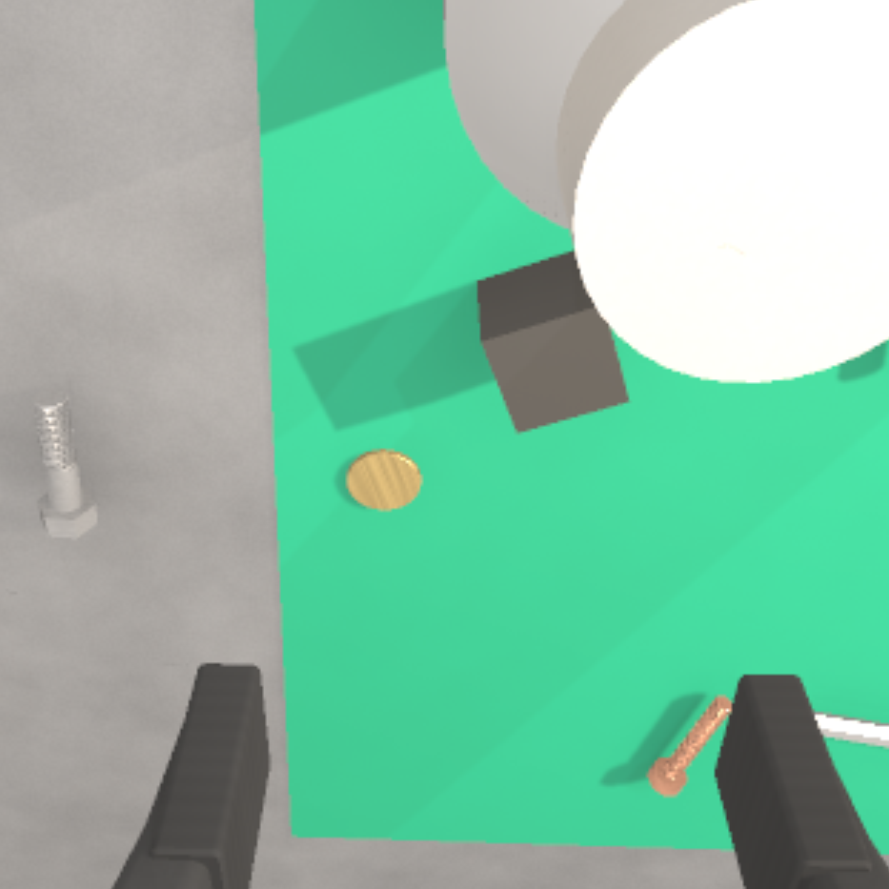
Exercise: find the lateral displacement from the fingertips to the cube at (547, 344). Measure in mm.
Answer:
right by 14 mm
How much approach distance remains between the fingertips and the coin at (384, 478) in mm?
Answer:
114 mm
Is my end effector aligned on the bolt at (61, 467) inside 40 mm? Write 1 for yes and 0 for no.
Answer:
0
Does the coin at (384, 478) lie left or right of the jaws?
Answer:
left
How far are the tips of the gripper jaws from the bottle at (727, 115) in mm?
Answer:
95 mm
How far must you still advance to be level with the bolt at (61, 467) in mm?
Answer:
106 mm
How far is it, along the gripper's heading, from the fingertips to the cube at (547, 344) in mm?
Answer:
88 mm
